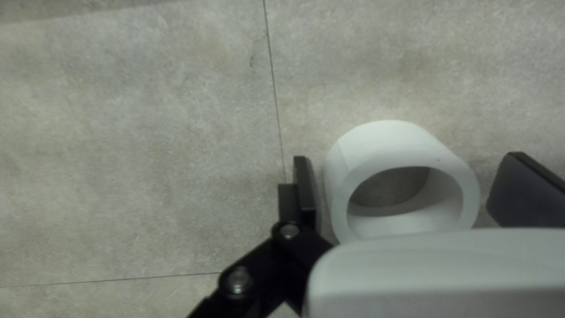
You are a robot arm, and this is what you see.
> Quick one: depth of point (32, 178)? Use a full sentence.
Point (32, 178) is at a depth of 0.187 m.
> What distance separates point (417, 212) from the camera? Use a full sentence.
In this image, the depth of point (417, 212) is roughly 0.176 m.
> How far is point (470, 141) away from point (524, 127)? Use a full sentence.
The direct distance between point (470, 141) and point (524, 127) works out to 0.026 m.
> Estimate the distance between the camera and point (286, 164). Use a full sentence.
As far as I can tell, point (286, 164) is 0.178 m from the camera.
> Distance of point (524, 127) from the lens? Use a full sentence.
Point (524, 127) sits 0.166 m from the camera.
